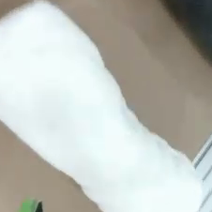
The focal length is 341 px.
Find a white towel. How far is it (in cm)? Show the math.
Pixel: (81, 116)
Edge pixels: (49, 163), (121, 91)
Apparent size = √((121 - 49)² + (163 - 91)²) = 102 px
Physical size ≈ 7.4 cm
Distance = focal length · physical size / apparent size = 341 · 7.4 / 102 = 24.7 cm
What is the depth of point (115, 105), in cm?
23.9
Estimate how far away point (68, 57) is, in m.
0.22
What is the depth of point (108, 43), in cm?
30.9
